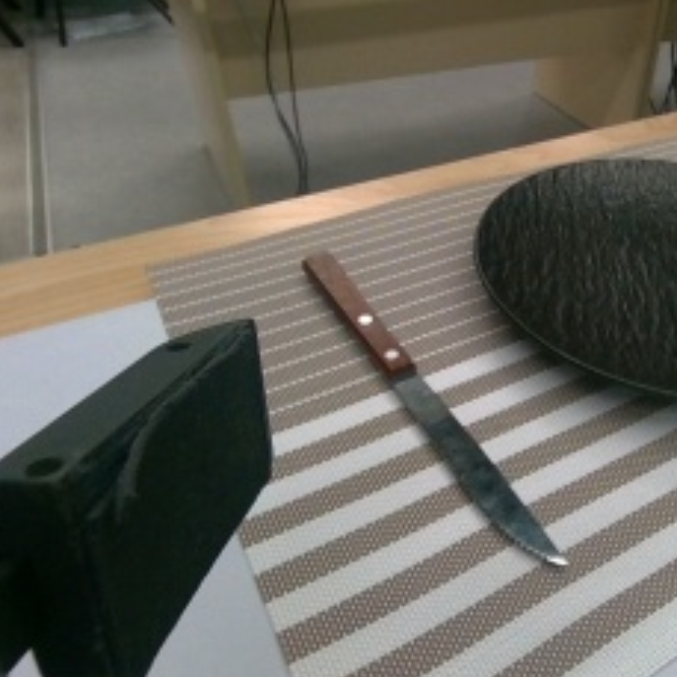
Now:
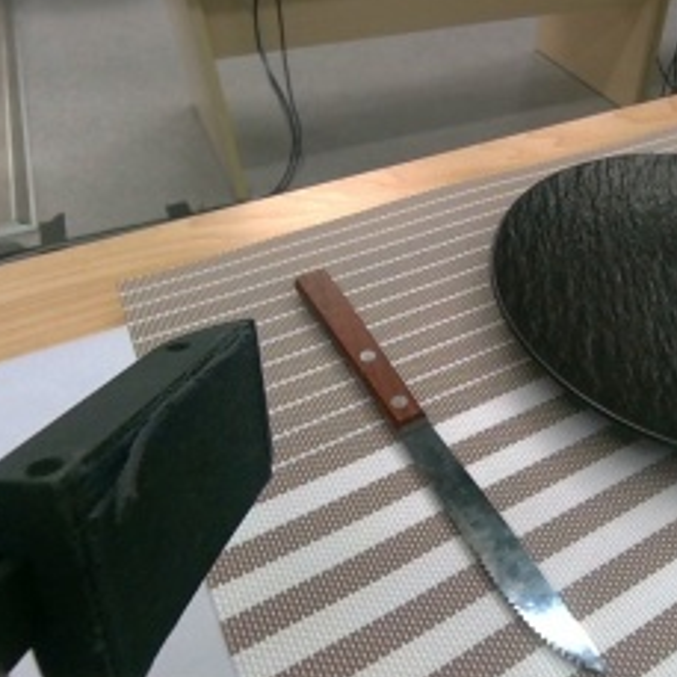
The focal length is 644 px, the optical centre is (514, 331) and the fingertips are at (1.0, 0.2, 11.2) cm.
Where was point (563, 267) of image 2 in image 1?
[539, 251]
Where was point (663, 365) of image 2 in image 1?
[625, 328]
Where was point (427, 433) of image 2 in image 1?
[416, 382]
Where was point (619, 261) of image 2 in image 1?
[590, 247]
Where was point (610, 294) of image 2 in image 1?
[581, 273]
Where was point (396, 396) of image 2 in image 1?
[390, 350]
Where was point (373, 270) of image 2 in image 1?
[372, 256]
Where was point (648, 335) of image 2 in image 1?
[613, 305]
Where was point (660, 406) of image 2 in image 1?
[619, 357]
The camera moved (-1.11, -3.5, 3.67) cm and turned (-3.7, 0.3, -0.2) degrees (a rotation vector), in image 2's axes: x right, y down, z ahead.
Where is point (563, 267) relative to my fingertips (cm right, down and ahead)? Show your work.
In image 1: (539, 251)
Lens distortion: small
Without the rotation = (539, 251) rotated by (3.7, -0.3, 0.2) degrees = (536, 208)
Disparity in y = 208 - 267 = -59 px
Pixels from centre = 208 - 331 = -123 px
Depth = (focal length * move down - pixels from centre * move ahead) / disparity = (644 * (-3.5) - (-123) * 3.67) / (-59) = (-2254 - (-451.41)) / (-59) = -1802.59 / (-59) = 30.6 cm
Right of the camera = (x - centre x) * depth / focal length = (563 - 514) * 30.6 / 644 = 2.3 cm
Down from the camera = (y - centre y) * depth / focal length = (267 - 331) * 30.6 / 644 = -3.0 cm
Offset = (right, down, depth) - fingertips = (2.3, -3.0, 30.6) - (1.0, 0.2, 11.2) = (1.3, -3.2, 19.4) cm
Between the fingers? no
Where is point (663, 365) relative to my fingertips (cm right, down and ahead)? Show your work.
In image 1: (625, 328)
Lens distortion: small
Without the rotation = (625, 328) rotated by (3.7, -0.3, 0.2) degrees = (622, 287)
Disparity in y = 287 - 365 = -78 px
Pixels from centre = 287 - 331 = -44 px
Depth = (focal length * move down - pixels from centre * move ahead) / disparity = (644 * (-3.5) - (-44) * 3.67) / (-78) = (-2254 - (-161.48)) / (-78) = -2092.52 / (-78) = 26.8 cm
Right of the camera = (x - centre x) * depth / focal length = (663 - 514) * 26.8 / 644 = 6.2 cm
Down from the camera = (y - centre y) * depth / focal length = (365 - 331) * 26.8 / 644 = 1.4 cm
Offset = (right, down, depth) - fingertips = (6.2, 1.4, 26.8) - (1.0, 0.2, 11.2) = (5.2, 1.2, 15.6) cm
Between the fingers? no
